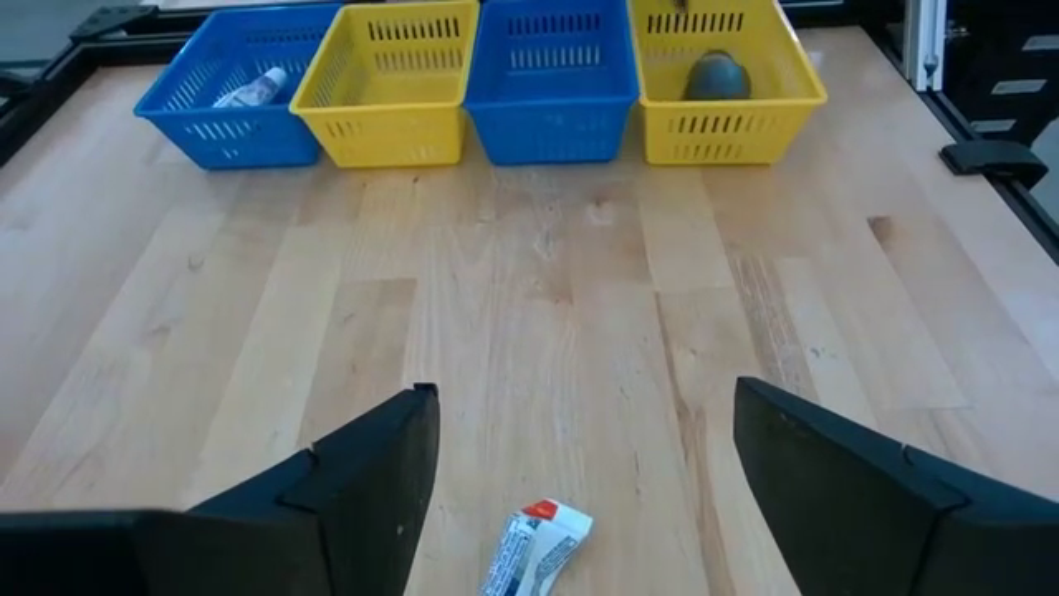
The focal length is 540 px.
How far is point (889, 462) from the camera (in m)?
0.070
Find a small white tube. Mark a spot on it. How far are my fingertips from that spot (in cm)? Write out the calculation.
Where the fingertips would meet: pixel (583, 397), depth ~ 11.0 cm
Small white tube: pixel (546, 532), depth ~ 21.5 cm
Ahead = object depth - fingertip depth = 21.5 - 11.0 = 10.5 cm
Right of the fingertips ~ -0.5 cm
Down from the fingertips ~ 7.3 cm
Total distance = sqrt(ahead**2 + right**2 + down**2) = sqrt(10.5**2 + (-0.5)**2 + 7.3**2) = 12.8 cm
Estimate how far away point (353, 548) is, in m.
0.068
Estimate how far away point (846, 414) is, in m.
0.252
